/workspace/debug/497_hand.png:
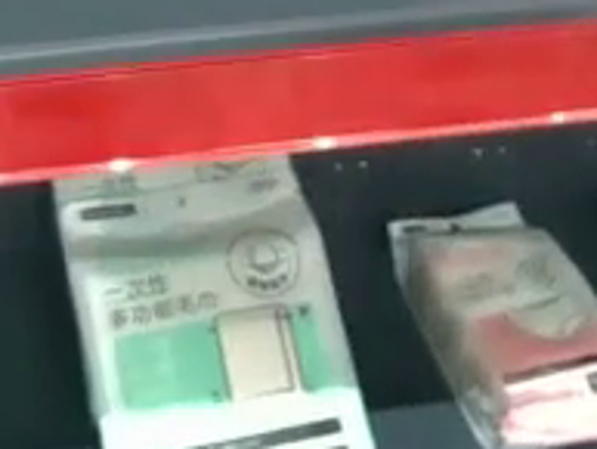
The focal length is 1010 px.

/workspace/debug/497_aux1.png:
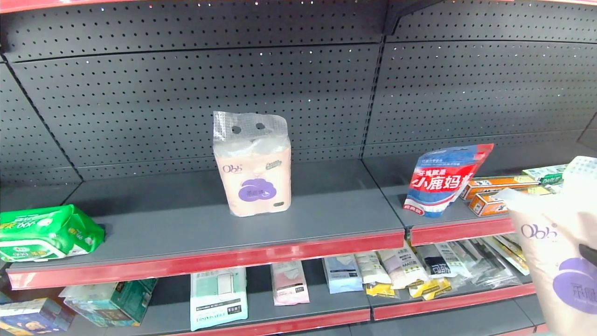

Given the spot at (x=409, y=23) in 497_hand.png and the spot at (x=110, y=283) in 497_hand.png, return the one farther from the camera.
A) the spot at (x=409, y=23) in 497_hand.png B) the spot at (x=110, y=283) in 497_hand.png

B) the spot at (x=110, y=283) in 497_hand.png

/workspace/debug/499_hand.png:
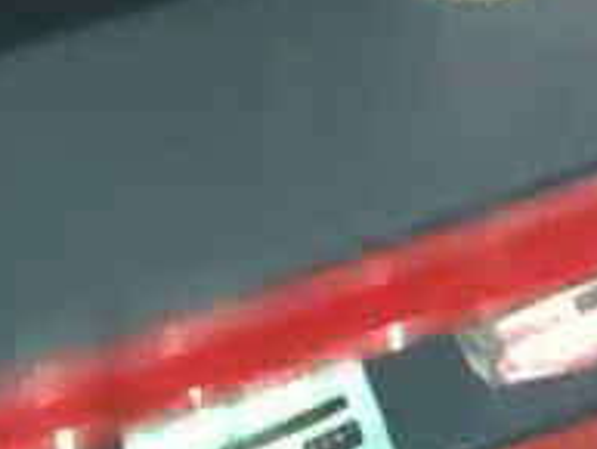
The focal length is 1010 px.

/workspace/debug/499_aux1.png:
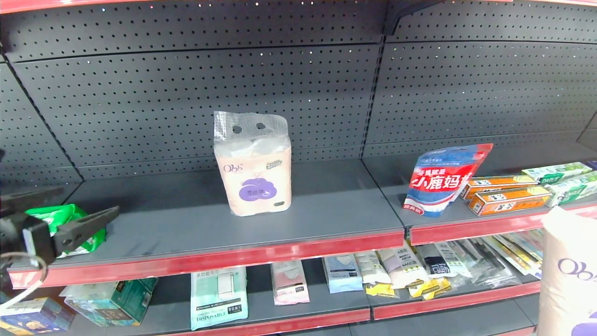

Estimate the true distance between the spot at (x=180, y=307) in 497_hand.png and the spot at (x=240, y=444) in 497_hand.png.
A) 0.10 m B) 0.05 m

A) 0.10 m

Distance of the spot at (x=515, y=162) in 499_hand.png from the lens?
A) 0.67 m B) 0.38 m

B) 0.38 m

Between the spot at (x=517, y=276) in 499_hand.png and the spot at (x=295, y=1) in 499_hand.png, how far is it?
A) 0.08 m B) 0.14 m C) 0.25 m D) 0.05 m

B) 0.14 m

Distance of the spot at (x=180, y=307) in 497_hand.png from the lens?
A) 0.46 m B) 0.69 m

B) 0.69 m

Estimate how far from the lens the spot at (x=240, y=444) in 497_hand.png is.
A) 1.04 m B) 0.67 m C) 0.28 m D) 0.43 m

B) 0.67 m

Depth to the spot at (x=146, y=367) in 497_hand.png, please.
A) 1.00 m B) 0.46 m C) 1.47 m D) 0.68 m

D) 0.68 m

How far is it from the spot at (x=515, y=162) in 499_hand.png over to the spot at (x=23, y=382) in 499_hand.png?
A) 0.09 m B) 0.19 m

B) 0.19 m

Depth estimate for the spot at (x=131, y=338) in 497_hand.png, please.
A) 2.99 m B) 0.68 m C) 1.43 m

B) 0.68 m

